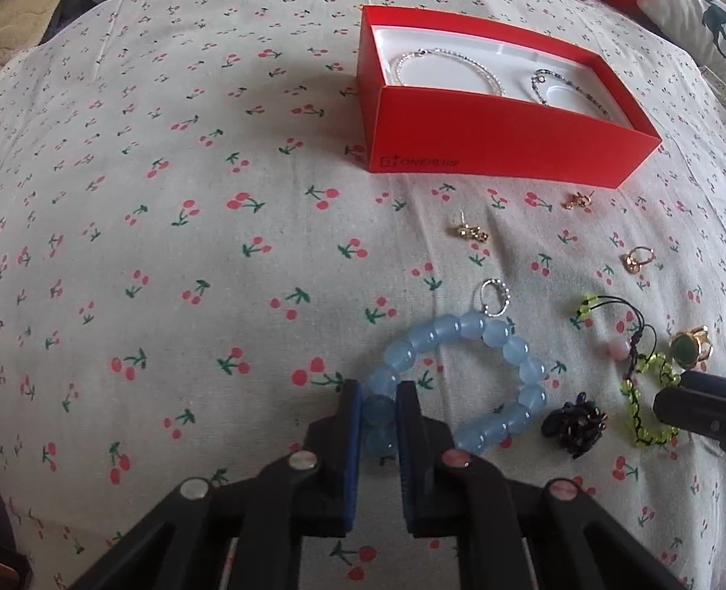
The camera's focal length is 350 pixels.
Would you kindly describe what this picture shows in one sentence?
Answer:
A dark gripper reaches over a pale blue bead bracelet on a cherry-patterned cloth, with other small pieces of jewellery and an open red box nearby.
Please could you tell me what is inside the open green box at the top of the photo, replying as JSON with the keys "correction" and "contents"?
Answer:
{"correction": "The open box is red, not green.", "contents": "two bracelets"}
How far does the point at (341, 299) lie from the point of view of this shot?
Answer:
Measured from the camera, the point at (341, 299) is 13.8 centimeters away.
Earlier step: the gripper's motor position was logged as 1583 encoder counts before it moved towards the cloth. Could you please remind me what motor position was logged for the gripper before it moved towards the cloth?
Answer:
1583 encoder counts
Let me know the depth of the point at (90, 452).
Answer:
The distance between the lens and the point at (90, 452) is 10.4 centimeters.
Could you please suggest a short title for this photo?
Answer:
Gripper over beaded jewellery
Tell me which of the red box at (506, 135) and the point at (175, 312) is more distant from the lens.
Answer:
As for the red box at (506, 135) and the point at (175, 312), the farther away is the red box at (506, 135).
